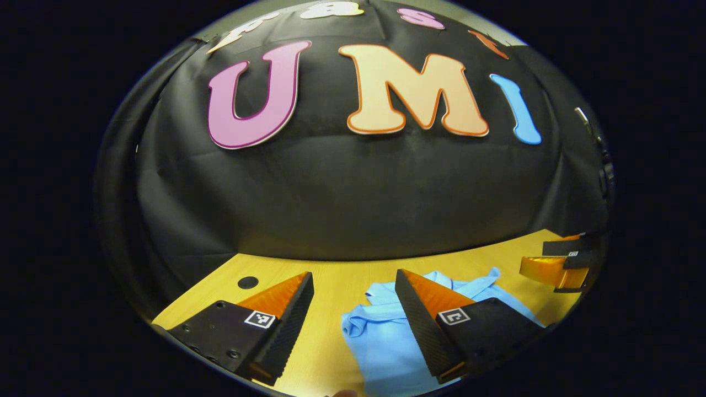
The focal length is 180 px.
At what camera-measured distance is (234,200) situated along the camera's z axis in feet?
1.23

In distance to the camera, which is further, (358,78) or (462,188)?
(462,188)

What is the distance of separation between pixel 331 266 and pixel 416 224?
0.743 feet

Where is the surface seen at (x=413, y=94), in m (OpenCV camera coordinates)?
(0.125, -0.253, 0.283)

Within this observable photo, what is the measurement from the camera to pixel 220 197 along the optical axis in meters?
0.37

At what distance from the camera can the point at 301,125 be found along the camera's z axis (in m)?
0.32

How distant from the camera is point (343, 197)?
36.1 cm

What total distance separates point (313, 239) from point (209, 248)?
1.239 ft

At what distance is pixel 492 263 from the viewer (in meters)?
0.31

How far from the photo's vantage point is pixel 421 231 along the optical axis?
37.7 cm

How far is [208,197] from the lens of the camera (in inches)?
14.60

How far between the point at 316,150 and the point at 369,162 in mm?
110

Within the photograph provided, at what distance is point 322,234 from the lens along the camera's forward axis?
0.39 meters

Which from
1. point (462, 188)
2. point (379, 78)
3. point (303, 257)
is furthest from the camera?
point (303, 257)

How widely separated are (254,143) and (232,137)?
0.239 ft

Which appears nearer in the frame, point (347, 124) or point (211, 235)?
point (347, 124)

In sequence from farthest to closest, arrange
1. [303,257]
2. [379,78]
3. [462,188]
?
[303,257] → [462,188] → [379,78]

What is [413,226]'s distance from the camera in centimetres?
37.4

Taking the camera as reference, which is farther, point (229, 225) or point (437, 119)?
point (229, 225)

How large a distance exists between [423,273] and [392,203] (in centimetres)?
19.0

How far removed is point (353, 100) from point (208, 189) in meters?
0.45

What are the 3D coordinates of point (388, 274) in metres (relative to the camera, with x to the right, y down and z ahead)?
(0.076, 0.177, 0.351)

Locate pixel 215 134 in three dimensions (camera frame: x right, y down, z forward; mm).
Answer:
(-345, -195, 312)
